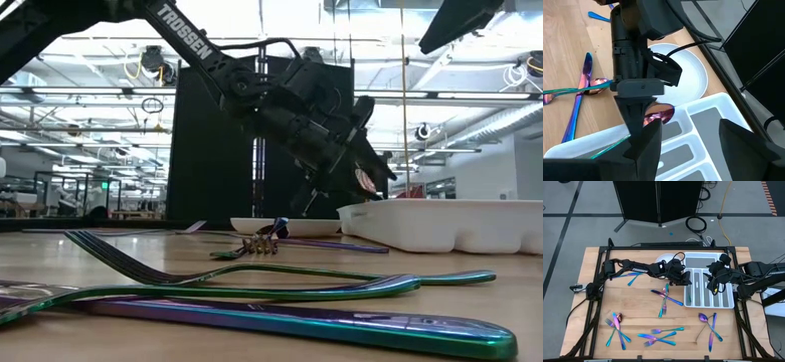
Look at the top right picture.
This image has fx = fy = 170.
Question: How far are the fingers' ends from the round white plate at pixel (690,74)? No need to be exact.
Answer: 0.37 m

